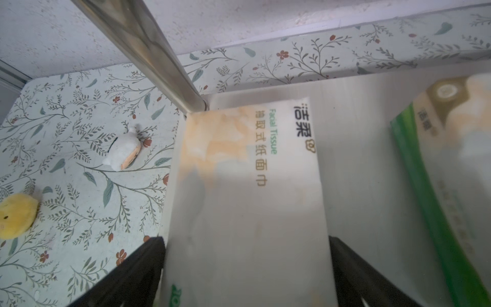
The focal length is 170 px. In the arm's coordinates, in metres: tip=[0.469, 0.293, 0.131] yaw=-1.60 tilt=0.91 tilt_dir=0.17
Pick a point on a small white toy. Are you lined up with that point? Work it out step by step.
Small white toy: at (125, 148)
Where the gripper would land if it went straight down: (267, 241)
Error right in the image ≈ -0.201 m
Error up in the image ≈ 0.111 m
Image right, in the arm's axes = (cos(yaw), sin(yaw)) = (cos(-1.60), sin(-1.60)) = (-0.029, -1.000)
Image up, in the arm's axes = (-sin(yaw), cos(yaw)) = (1.000, -0.029)
Move = error right * image right + error up * image up = -0.201 * (-0.029, -1.000) + 0.111 * (1.000, -0.029) = (0.117, 0.198) m
Target = tip + move = (0.469, 0.293) + (0.117, 0.198) = (0.586, 0.491) m
Length of the move = sqrt(0.117^2 + 0.198^2) = 0.230 m
Lined up (within 0.02 m)? 0.230 >= 0.02, so no
